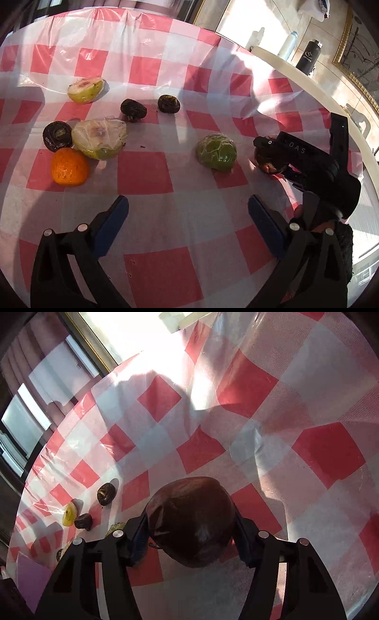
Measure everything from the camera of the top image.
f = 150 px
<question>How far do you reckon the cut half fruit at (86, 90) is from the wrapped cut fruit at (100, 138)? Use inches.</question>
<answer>4.5 inches</answer>
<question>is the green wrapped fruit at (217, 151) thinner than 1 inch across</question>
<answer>no</answer>
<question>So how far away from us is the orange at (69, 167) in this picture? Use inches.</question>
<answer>3.5 inches</answer>
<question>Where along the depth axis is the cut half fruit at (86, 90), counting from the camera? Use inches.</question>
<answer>6.3 inches</answer>
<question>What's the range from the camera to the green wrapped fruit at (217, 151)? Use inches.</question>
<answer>6.9 inches</answer>
